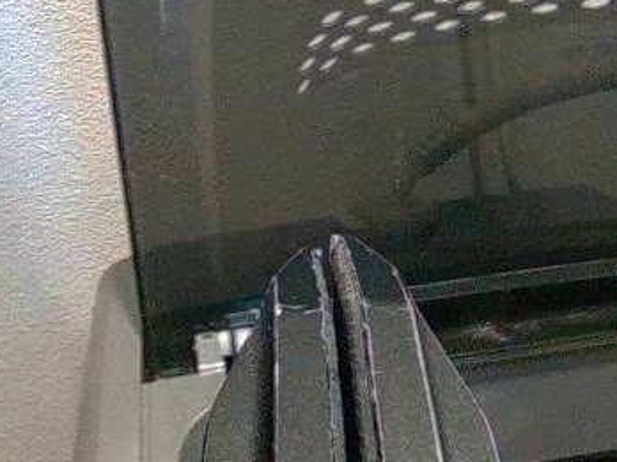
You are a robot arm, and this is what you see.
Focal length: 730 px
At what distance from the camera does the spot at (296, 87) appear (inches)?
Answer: 12.6 in from the camera.
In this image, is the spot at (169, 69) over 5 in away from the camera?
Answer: yes
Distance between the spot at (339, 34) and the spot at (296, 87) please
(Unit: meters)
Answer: Best guess: 0.030 m.
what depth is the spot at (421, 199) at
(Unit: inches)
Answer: Maybe 14.2 in.
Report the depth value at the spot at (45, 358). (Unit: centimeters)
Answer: The camera is 55.0 cm from the spot at (45, 358).
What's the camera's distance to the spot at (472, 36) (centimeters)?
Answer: Approximately 33.1 cm.
